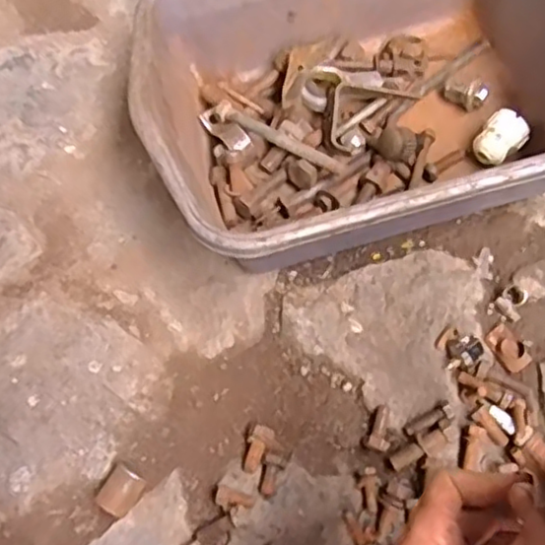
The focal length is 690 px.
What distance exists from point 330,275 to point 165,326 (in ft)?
0.467

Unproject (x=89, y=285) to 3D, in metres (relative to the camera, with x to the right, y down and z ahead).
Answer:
(-0.152, 0.011, 0.589)

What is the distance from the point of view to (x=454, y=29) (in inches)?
24.90

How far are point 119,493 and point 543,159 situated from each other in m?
0.377

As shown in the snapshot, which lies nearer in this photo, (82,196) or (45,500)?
(45,500)

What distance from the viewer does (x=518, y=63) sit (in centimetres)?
58.3

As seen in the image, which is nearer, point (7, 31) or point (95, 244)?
point (95, 244)

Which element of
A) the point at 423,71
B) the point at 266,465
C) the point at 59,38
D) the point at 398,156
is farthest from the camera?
the point at 59,38

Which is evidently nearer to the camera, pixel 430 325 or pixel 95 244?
pixel 430 325

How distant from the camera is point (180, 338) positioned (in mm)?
565

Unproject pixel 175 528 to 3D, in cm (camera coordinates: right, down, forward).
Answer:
(-6.9, 18.4, 50.4)

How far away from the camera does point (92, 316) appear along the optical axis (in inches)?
22.61

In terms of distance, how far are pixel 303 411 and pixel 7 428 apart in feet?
0.724

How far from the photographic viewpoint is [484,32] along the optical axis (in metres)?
0.619

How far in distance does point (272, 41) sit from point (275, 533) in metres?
0.419

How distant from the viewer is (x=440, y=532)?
31.3 centimetres

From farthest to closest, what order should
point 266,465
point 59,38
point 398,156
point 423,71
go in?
point 59,38
point 423,71
point 398,156
point 266,465

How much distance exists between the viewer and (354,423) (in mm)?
521

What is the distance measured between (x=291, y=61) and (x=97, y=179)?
0.204 metres

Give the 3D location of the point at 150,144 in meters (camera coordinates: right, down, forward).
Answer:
(-0.085, -0.090, 0.489)

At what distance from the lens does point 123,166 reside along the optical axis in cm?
63.7

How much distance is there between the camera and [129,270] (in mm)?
593

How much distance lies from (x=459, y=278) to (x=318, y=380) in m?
0.141
